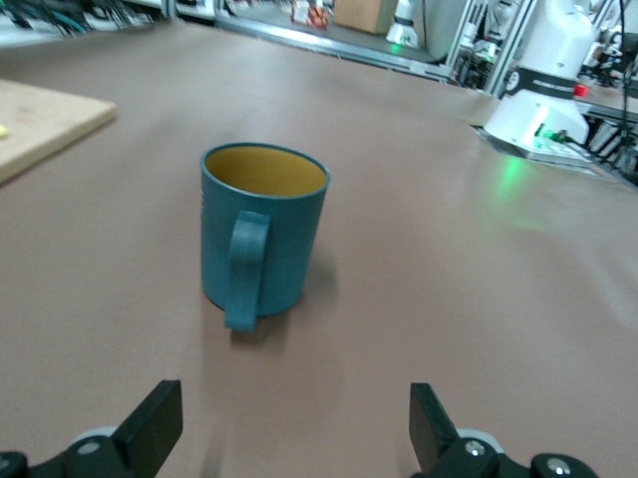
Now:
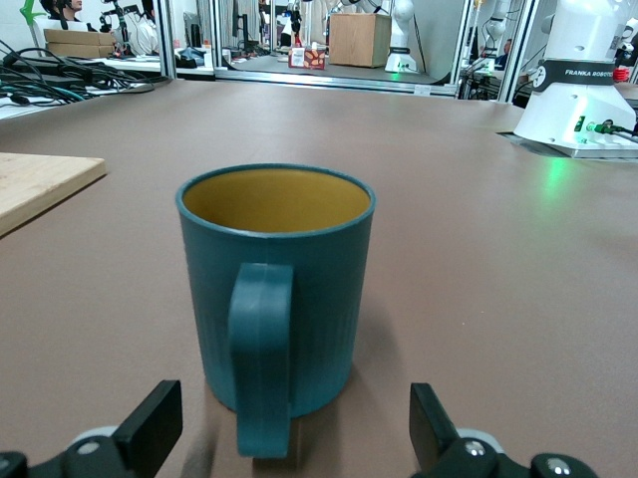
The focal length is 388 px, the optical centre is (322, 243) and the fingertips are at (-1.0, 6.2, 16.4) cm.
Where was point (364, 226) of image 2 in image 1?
[319, 197]
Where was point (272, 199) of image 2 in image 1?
[262, 169]
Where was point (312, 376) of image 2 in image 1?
[274, 290]
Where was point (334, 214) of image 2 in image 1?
[300, 186]
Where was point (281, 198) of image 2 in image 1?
[267, 169]
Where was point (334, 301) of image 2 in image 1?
[293, 242]
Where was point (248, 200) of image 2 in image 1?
[246, 168]
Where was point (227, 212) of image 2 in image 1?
[232, 175]
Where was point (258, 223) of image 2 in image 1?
[251, 186]
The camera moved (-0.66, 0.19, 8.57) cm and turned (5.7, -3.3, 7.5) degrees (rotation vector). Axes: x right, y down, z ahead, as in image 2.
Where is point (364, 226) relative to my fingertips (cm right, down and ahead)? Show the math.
In image 1: (319, 197)
Lens distortion: small
With the camera's turn undone = (319, 197) rotated by (-5.7, 3.3, -7.5) degrees = (338, 235)
Parallax in x = 338 - 364 = -26 px
Pixels from centre = 338 - 322 = 16 px
Depth = (focal length * move right - pixels from centre * move ahead) / parallax = (388 * (-0.66) - 16 * 8.57) / (-26) = (-256.08 - 137.12) / (-26) = -393.2 / (-26) = 15.1 cm
Right of the camera = (x - centre x) * depth / focal length = (364 - 322) * 15.1 / 388 = 1.6 cm
Down from the camera = (y - centre y) * depth / focal length = (226 - 243) * 15.1 / 388 = -0.7 cm
From the fingertips = (right, down, depth) - fingertips = (1.6, -0.7, 15.1) - (-1.0, 6.2, 16.4) = (2.6, -6.9, -1.3) cm
If I closed now, would that point be between the fingertips? no
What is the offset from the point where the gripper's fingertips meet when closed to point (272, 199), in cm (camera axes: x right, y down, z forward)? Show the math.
In image 1: (262, 169)
Lens distortion: small, but the point shifts too little to triangulate reliably
Estimated depth ≈ 19.5 cm
Right of the camera = (x - centre x) * depth / focal length = (272 - 322) * 19.5 / 388 = -2.5 cm
Down from the camera = (y - centre y) * depth / focal length = (199 - 243) * 19.5 / 388 = -2.2 cm
From the fingertips = (right, down, depth) - fingertips = (-2.5, -2.2, 19.5) - (-1.0, 6.2, 16.4) = (-1.5, -8.4, 3.1) cm
If I closed now, would that point be between the fingertips? no
